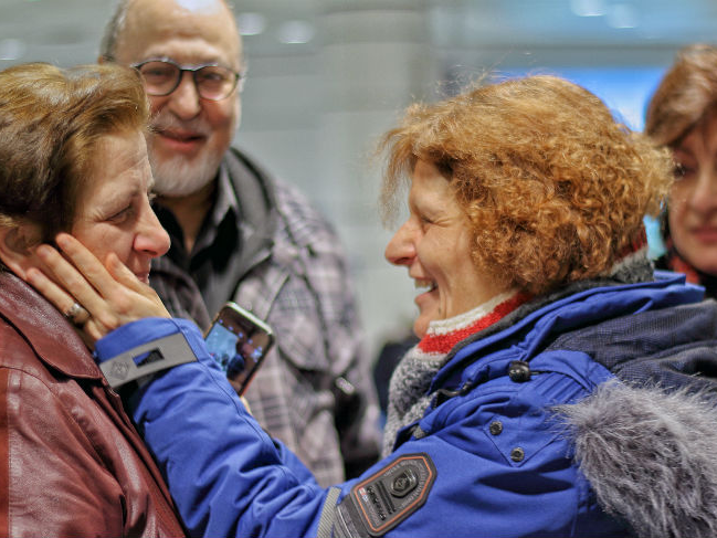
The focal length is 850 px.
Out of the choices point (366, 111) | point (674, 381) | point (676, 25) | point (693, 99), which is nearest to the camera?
point (674, 381)

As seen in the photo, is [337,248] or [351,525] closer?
[351,525]

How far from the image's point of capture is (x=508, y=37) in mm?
5924

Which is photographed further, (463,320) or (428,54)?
(428,54)

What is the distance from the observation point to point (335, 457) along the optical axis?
224 centimetres

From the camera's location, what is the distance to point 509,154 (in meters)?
1.53

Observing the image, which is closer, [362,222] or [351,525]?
[351,525]

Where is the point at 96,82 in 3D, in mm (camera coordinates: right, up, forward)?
(-441, 315, 1419)

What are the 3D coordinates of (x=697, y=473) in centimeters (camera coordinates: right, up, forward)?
(53, -32, 133)

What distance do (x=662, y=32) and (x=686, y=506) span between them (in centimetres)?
577

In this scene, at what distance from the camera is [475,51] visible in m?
5.55

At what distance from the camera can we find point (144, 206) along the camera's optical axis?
150cm

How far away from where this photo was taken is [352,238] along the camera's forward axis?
18.3 feet

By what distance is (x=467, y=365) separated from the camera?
1.52m

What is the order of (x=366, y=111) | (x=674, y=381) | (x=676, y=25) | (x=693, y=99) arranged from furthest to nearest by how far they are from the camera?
(x=676, y=25) > (x=366, y=111) > (x=693, y=99) > (x=674, y=381)

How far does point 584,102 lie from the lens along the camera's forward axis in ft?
5.19

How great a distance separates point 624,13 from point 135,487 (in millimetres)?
6177

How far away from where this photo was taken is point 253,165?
7.76 feet

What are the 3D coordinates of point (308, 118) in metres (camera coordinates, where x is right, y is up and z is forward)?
(-0.43, 1.31, 7.38)

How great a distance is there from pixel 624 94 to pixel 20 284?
553 centimetres

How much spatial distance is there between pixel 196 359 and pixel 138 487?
25 centimetres

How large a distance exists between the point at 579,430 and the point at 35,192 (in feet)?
3.08

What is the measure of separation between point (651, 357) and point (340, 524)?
596 mm
